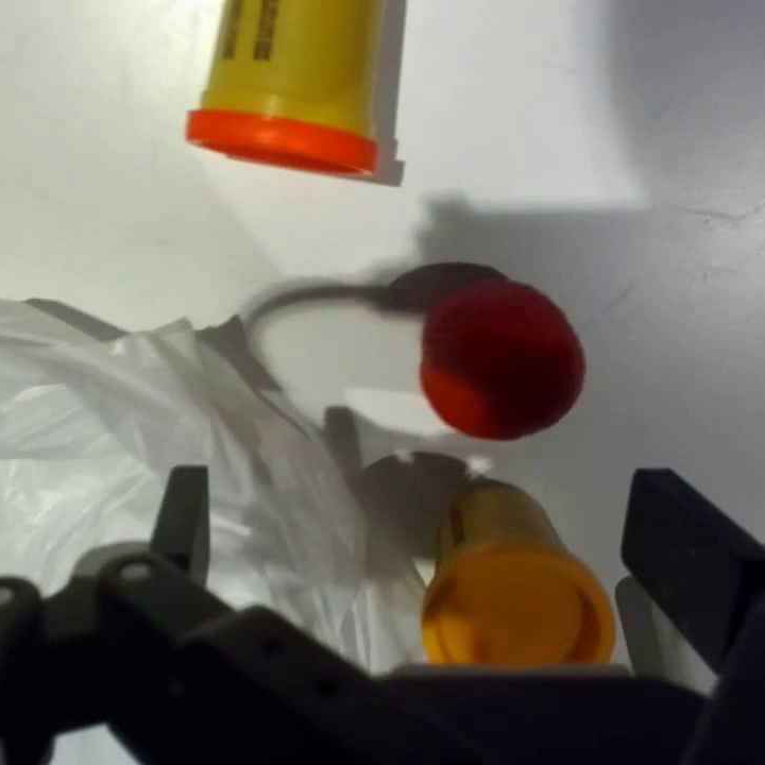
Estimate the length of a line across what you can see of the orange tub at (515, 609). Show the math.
True size ≈ 3.8 cm
Opposite edges: (434, 573), (593, 573)
Size in pixels = 593 - 434 = 159 px
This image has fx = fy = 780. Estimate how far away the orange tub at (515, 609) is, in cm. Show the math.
Distance from the camera = focal length · true size / size in pixels = 780 · 3.8 / 159 = 18.6 cm
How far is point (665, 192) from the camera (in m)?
0.221
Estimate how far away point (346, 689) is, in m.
0.084
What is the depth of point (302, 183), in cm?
23.4
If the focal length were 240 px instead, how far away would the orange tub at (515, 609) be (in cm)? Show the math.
Distance from the camera = focal length · true size / size in pixels = 240 · 3.8 / 159 = 5.7 cm
